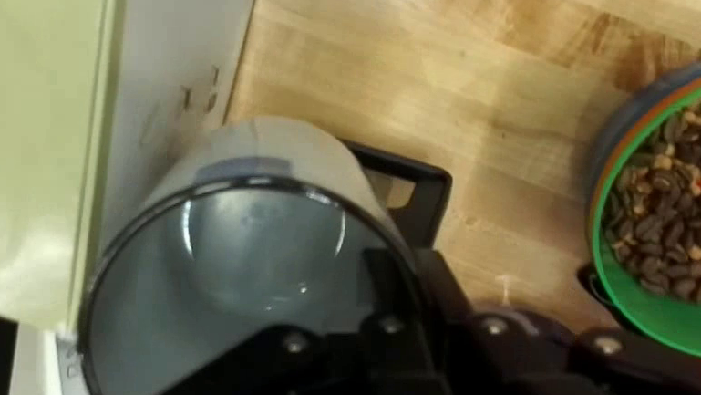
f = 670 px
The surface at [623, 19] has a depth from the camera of 0.28 m.
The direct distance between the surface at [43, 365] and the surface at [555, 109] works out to 0.27 m.
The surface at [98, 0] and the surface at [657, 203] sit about 0.22 m from each other.
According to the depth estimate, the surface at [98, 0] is 0.15 m from the camera.
